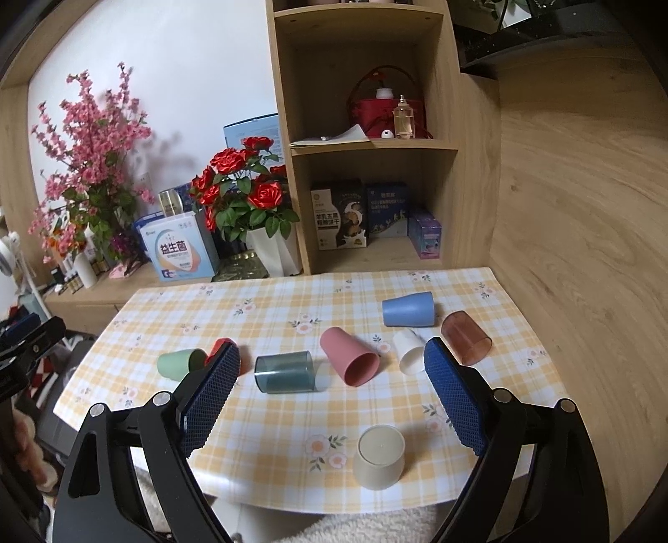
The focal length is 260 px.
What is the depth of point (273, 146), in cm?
79.2
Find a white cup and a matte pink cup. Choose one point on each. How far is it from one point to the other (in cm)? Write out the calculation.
White cup: pixel (409, 346), depth: about 41.1 cm
Matte pink cup: pixel (351, 355), depth: about 39.7 cm
Gap across the image: about 10.0 cm
Depth gap = 41.1 - 39.7 = 1.4 cm
Straight-line distance = sqrt(gap across the image^2 + depth gap^2) = sqrt(10.0^2 + 1.4^2) = 10.1 cm
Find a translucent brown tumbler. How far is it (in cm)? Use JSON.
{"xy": [462, 332], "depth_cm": 41.7}
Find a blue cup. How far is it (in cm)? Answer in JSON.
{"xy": [413, 310], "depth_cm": 49.3}
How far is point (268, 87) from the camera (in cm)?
75.3
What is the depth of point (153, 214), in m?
1.008
